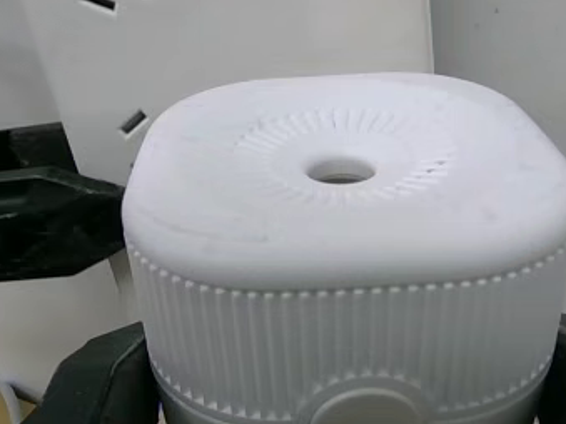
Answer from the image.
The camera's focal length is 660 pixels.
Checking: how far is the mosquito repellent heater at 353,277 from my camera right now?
2.7 inches, roughly.
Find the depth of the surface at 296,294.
It's about 2.7 inches away.
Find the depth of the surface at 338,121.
Its depth is about 3.9 inches.
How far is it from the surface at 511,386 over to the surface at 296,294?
Roughly 1.2 inches.
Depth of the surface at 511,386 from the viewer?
About 3.1 inches.
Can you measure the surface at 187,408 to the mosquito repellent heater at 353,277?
Roughly 1.2 inches.
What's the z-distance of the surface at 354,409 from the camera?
Roughly 2.9 inches from the viewpoint.
